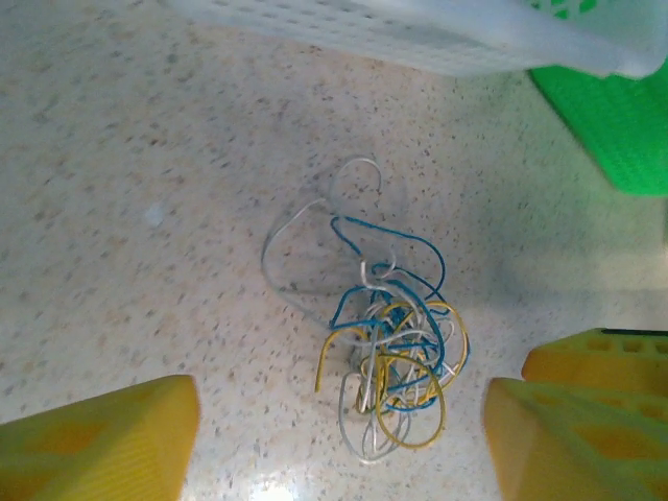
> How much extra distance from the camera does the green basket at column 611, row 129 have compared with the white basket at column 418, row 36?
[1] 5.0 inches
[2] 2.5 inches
1
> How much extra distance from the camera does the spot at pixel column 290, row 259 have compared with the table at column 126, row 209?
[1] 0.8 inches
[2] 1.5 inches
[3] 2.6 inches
2
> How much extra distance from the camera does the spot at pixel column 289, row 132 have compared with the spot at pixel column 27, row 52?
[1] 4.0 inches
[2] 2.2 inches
2
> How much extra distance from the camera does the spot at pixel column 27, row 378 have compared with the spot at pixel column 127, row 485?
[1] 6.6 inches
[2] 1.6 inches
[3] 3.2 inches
3
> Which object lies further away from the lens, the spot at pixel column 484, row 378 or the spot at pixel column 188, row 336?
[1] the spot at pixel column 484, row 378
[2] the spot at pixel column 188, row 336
1
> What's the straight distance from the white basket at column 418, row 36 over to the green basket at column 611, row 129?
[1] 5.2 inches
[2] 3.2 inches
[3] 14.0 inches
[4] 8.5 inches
4
